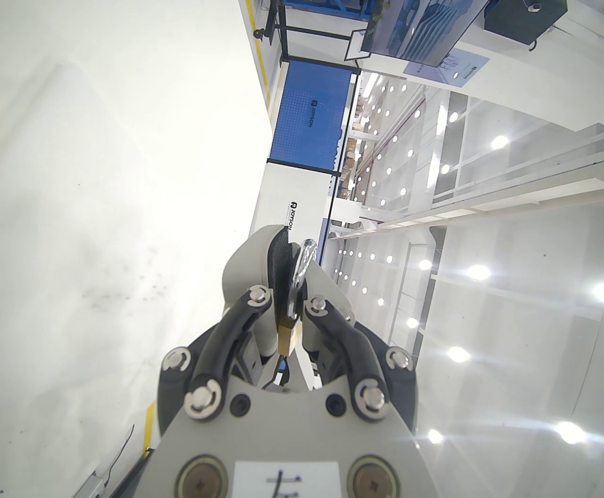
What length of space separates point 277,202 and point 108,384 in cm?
294.6

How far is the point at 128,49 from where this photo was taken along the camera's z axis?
147 mm

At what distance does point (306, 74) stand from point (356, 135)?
331.9cm

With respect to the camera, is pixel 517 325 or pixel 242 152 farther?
pixel 517 325

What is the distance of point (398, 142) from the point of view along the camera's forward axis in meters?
5.401

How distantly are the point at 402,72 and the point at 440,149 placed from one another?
2.248m

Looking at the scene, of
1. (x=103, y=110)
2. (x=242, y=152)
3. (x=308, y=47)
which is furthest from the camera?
(x=308, y=47)

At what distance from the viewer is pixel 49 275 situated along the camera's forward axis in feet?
0.448

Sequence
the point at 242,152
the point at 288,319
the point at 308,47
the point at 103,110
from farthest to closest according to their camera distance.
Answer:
the point at 308,47, the point at 242,152, the point at 103,110, the point at 288,319

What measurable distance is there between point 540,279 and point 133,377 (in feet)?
14.879

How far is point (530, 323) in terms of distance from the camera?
2945mm

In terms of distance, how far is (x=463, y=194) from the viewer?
3.914m

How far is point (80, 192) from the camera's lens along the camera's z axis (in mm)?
144

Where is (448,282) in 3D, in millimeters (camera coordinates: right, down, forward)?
(2916, 614, 4162)

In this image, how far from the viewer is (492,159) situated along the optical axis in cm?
349.7

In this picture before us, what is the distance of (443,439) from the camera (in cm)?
365.0

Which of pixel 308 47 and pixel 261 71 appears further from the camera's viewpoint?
pixel 308 47

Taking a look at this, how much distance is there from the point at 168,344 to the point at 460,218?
515.7 centimetres

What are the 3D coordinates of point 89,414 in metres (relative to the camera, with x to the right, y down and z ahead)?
(-0.199, 0.161, 0.201)

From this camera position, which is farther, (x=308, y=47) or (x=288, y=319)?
(x=308, y=47)

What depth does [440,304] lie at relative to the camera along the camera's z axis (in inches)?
166.51

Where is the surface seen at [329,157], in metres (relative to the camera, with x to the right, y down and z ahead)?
(0.480, -1.220, 2.985)

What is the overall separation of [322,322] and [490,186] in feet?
15.656
